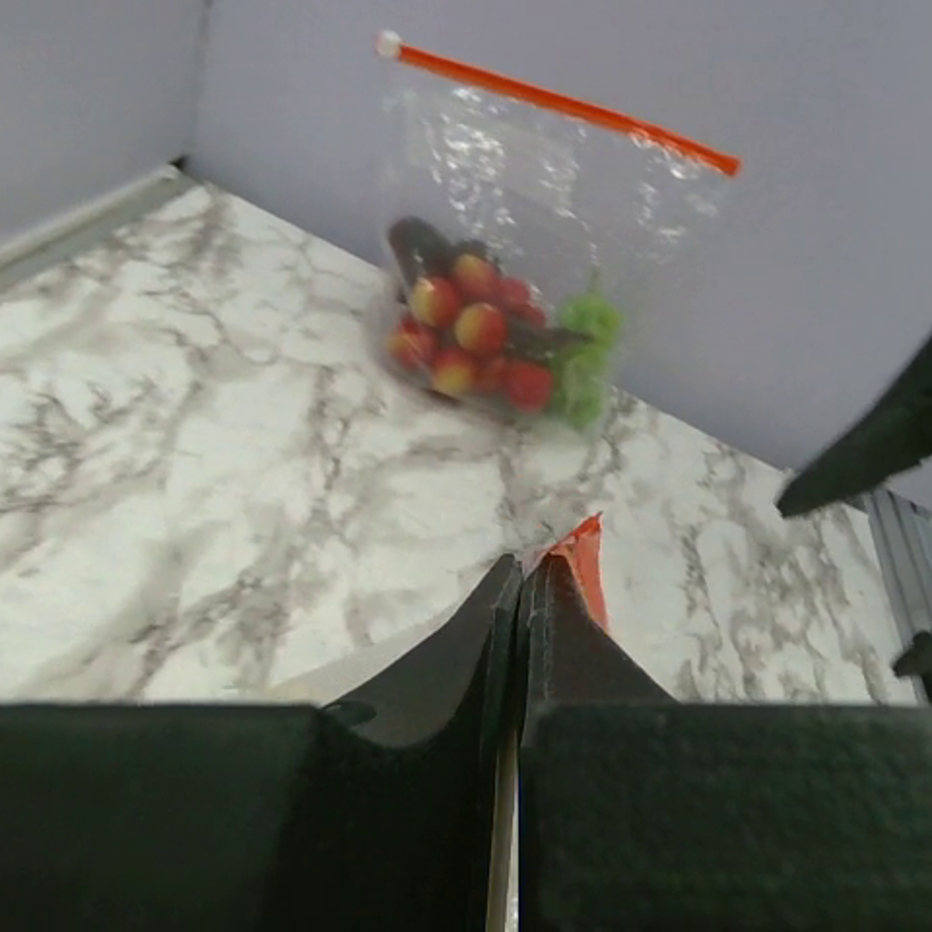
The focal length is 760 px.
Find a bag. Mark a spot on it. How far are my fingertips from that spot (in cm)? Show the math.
Where the fingertips would meet: at (527, 571), depth ≈ 14.9 cm
Bag: at (538, 204), depth ≈ 55.3 cm
Forward = object depth - fingertip depth = 55.3 - 14.9 = 40.4 cm
Right of the fingertips ≈ -1.2 cm
Down from the fingertips ≈ -21.6 cm
Total distance = √(forward² + right² + down²) = √(40.4² + (-1.2)² + (-21.6)²) = 45.8 cm
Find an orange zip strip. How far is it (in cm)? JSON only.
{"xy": [412, 57], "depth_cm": 51.5}
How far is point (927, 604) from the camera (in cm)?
70.1
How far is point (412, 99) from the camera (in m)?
0.530
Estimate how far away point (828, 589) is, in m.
0.651
